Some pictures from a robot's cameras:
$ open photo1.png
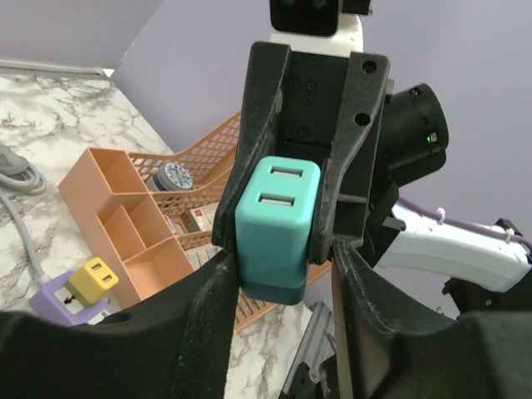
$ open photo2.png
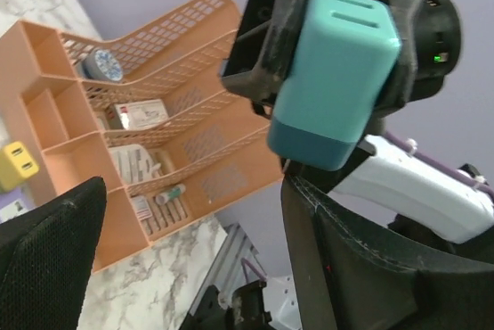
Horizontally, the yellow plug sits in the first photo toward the left.
